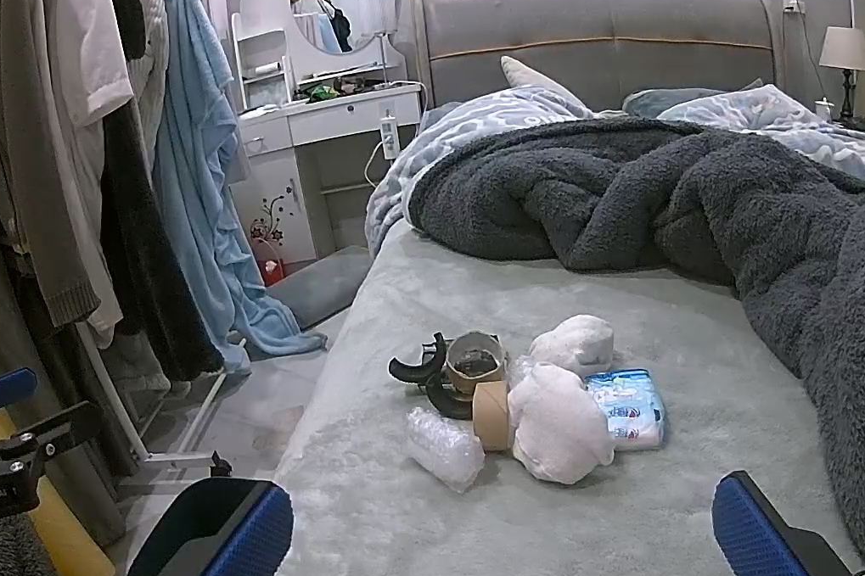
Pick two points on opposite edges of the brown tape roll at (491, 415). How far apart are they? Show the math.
Physical size: about 4.6 cm
Opposite edges: (488, 382), (492, 452)
Apparent size = sqrt((492 - 488)^2 + (452 - 382)^2) = 70 px
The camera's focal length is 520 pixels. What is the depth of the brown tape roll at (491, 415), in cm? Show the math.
Distance from the camera = focal length * physical size / apparent size = 520 * 4.6 / 70 = 34.2 cm
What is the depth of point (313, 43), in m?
1.78
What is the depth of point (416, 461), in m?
0.34
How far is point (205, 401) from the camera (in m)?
1.22
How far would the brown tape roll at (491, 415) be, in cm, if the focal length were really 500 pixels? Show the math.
Distance from the camera = focal length * physical size / apparent size = 500 * 4.6 / 70 = 32.9 cm
